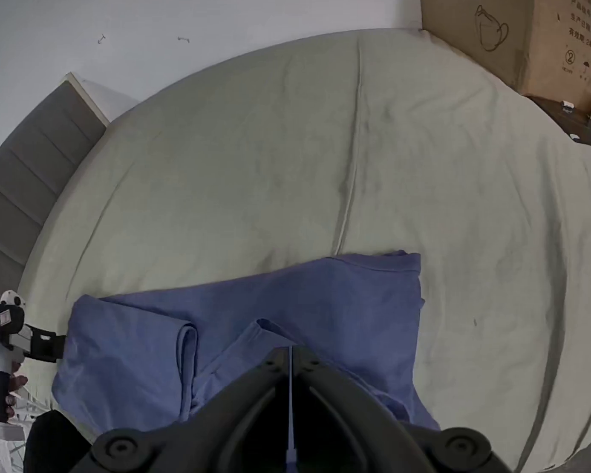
Measured from the camera, is point (390, 258) farther than point (413, 94)?
No
Can you tell me whether point (469, 378) or point (479, 171) is closer to the camera?
point (469, 378)
What's the distance from my viewpoint to point (354, 138)? In centimeters, please.
31.5
Give an estimate of the distance between point (479, 229) and point (354, 138). In centimeters, please.
19.9
How far does point (479, 229) lie from the point of view of this shot? In centimeters, please.
20.4
What is the Euclidean distance between point (479, 171) and point (390, 258)? In centimeters, please.
17.9
how far away is point (496, 211) from the camera in this shot
In centimeters, please.
20.8
